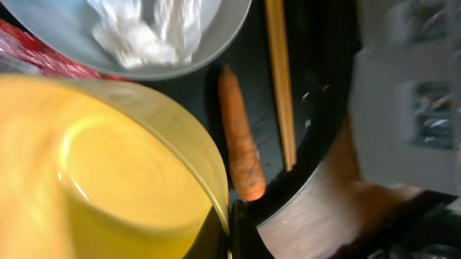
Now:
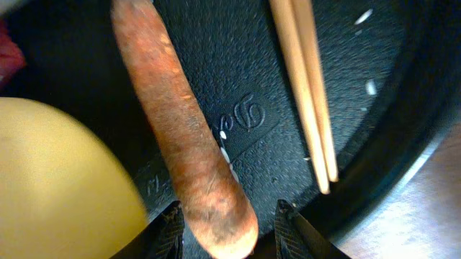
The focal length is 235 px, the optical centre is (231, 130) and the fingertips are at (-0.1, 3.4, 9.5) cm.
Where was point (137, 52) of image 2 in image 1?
[232, 95]
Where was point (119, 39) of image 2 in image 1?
[224, 88]
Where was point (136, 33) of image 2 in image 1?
[232, 87]
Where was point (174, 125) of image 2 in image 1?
[242, 128]
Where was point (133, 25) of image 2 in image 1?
[231, 84]
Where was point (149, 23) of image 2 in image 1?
[236, 84]
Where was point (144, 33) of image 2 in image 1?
[235, 88]
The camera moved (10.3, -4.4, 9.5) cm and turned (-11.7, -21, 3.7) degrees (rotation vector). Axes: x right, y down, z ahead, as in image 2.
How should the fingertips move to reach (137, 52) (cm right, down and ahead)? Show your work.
Same point in image 1: (232, 95)
Lens distortion: small
Without the rotation = (232, 95) rotated by (11.7, 21, -3.7) degrees = (321, 36)
Shift in x = 321 - 137 = 184 px
Pixels from centre = 321 - 231 = 90 px
Depth = (focal length × move right - pixels from centre × move ahead) / shift = (235 × 10.3 - 90 × 9.5) / 184 = (2420.5 - 855) / 184 = 1565.5 / 184 = 8.5 cm
Right of the camera = (x - centre x) × depth / focal length = (137 - 231) × 8.5 / 235 = -3.4 cm
Down from the camera = (y - centre y) × depth / focal length = (52 - 130) × 8.5 / 235 = -2.8 cm
Offset = (right, down, depth) - fingertips = (-3.4, -2.8, 8.5) - (-0.1, 3.4, 9.5) = (-3.3, -6.2, -1.0) cm
Between the fingers? no
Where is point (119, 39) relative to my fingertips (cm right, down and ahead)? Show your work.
Same point in image 1: (224, 88)
Lens distortion: small
Without the rotation = (224, 88) rotated by (11.7, 21, -3.7) degrees = (311, 29)
Shift in x = 311 - 119 = 192 px
Pixels from centre = 311 - 231 = 80 px
Depth = (focal length × move right - pixels from centre × move ahead) / shift = (235 × 10.3 - 80 × 9.5) / 192 = (2420.5 - 760) / 192 = 1660.5 / 192 = 8.6 cm
Right of the camera = (x - centre x) × depth / focal length = (119 - 231) × 8.6 / 235 = -4.1 cm
Down from the camera = (y - centre y) × depth / focal length = (39 - 130) × 8.6 / 235 = -3.3 cm
Offset = (right, down, depth) - fingertips = (-4.1, -3.3, 8.6) - (-0.1, 3.4, 9.5) = (-4.0, -6.7, -0.9) cm
Between the fingers? no
